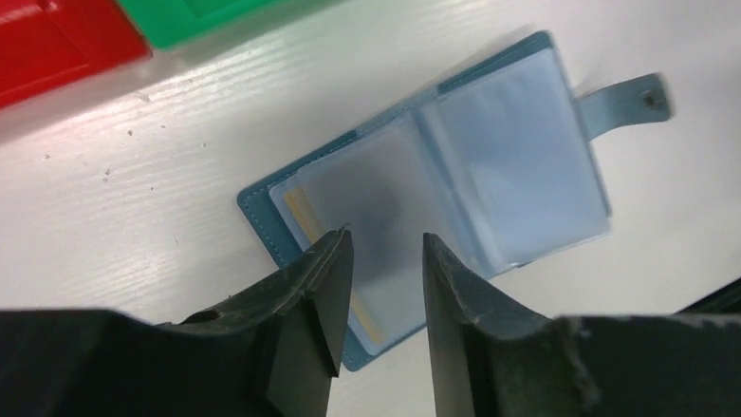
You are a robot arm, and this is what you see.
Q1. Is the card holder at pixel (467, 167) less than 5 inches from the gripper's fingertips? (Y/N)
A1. Y

